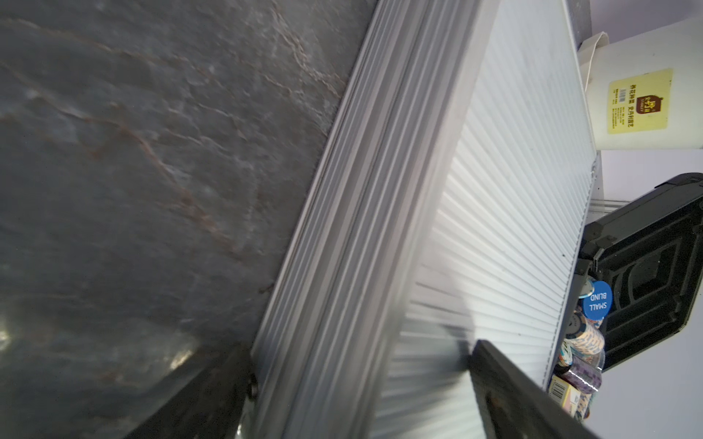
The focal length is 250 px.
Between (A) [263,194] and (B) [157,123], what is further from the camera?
(A) [263,194]

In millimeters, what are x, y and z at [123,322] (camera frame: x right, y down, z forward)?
(-74, 32, 78)

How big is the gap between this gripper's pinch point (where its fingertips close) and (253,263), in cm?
5.3

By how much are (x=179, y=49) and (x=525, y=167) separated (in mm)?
144

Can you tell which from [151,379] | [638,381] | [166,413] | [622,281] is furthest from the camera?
[638,381]

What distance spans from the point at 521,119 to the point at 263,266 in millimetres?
126

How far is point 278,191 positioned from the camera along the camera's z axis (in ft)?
0.341

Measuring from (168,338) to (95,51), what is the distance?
3.35 inches

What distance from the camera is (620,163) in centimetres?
60.4

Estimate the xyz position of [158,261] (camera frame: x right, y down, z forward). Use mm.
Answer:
(-65, 14, 82)

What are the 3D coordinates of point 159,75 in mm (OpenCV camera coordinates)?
(-61, -41, 76)

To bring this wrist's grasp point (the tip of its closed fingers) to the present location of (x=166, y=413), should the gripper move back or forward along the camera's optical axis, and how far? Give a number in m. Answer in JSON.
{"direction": "back", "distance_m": 0.033}

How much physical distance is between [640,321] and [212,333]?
0.716m

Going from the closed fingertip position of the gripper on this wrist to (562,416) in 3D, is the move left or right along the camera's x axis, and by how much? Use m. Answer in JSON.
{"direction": "right", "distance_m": 0.052}

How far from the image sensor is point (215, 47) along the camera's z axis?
0.276 ft

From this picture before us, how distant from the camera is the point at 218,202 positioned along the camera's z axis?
0.091 m

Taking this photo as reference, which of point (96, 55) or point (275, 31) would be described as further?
point (275, 31)

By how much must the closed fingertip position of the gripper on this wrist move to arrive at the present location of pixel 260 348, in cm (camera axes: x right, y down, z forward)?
(-3.8, -0.1, 0.3)

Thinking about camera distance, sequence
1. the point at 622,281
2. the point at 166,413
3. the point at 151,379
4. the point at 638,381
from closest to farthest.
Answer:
1. the point at 166,413
2. the point at 151,379
3. the point at 622,281
4. the point at 638,381

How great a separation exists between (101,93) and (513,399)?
0.472 feet

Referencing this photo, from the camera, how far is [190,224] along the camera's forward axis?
86mm

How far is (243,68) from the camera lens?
3.55 inches

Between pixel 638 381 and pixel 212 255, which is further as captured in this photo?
pixel 638 381

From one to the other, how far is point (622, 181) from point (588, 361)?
0.538 meters

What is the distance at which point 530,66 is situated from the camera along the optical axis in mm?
106

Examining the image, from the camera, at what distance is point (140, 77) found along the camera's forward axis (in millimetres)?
74

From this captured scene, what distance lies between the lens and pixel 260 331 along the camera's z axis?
10.2 cm
